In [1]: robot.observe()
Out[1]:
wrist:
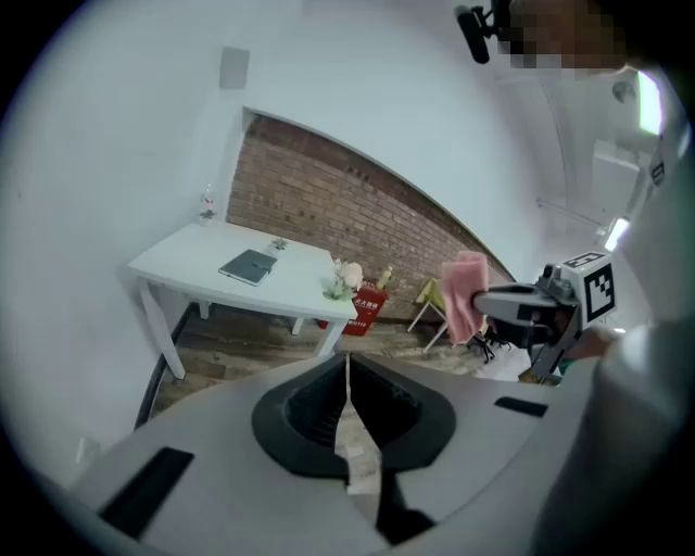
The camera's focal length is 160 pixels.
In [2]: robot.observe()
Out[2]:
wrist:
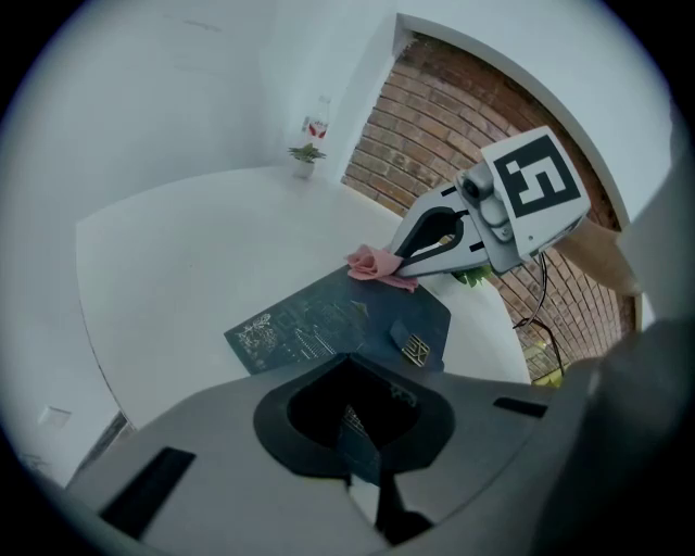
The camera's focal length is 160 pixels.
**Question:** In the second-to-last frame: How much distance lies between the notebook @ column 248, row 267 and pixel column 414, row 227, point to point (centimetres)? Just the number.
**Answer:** 135.4

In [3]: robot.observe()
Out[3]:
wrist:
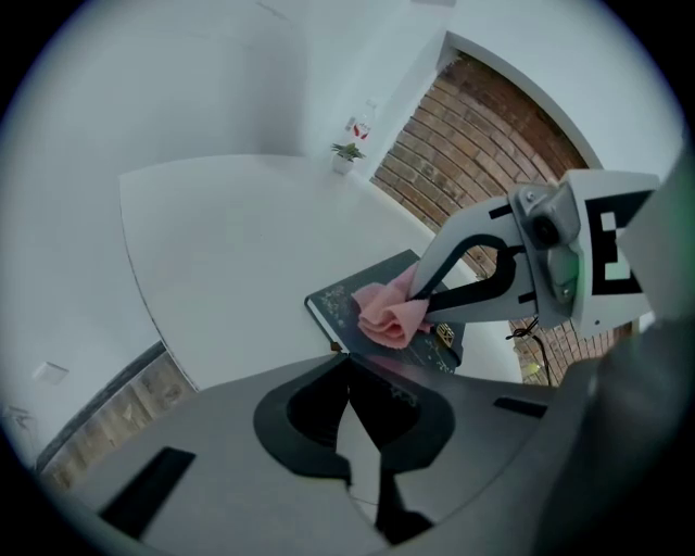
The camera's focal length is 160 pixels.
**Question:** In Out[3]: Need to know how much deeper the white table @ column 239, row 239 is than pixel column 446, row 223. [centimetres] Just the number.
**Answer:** 2.2

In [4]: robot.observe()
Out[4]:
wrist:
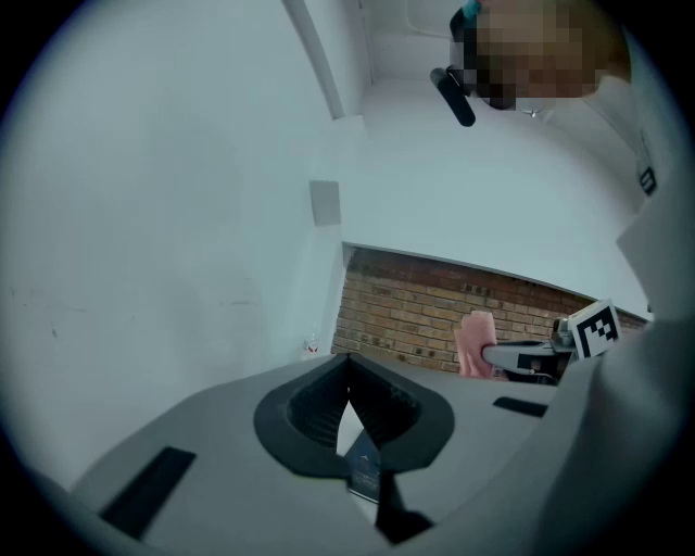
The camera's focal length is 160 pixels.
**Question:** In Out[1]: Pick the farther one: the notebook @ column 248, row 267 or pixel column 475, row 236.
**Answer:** pixel column 475, row 236

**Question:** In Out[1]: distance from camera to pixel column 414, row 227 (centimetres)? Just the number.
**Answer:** 139.1

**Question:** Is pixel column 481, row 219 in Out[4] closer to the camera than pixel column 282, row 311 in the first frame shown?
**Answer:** nope

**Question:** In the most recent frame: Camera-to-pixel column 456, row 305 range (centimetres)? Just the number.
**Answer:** 84.0

